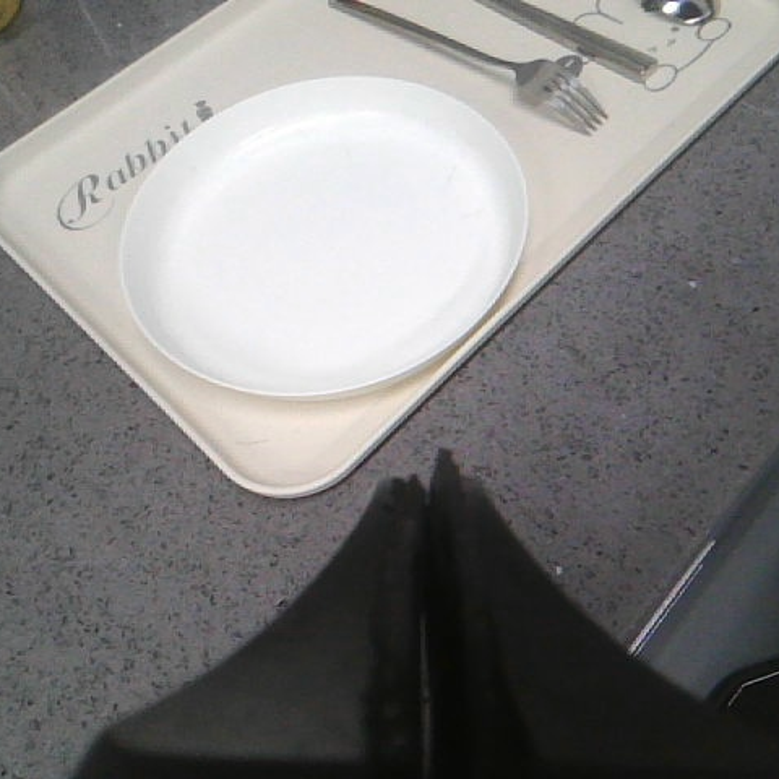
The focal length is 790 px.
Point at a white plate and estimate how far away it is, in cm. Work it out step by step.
Position in the image: (330, 231)
Endpoints: (129, 302), (521, 172)
Size in pixels = √((521 − 129)² + (302 − 172)²) = 413 px
Physical size ≈ 18.2 cm
Depth = focal length × physical size ÷ size in pixels = 790 × 18.2 ÷ 413 = 34.8 cm
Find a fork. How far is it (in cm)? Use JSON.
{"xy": [550, 85], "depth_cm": 41.2}
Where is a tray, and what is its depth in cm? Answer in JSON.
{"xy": [52, 195], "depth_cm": 41.1}
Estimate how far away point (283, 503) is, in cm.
30.9
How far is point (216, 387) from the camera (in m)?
0.336
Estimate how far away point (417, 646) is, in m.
0.077
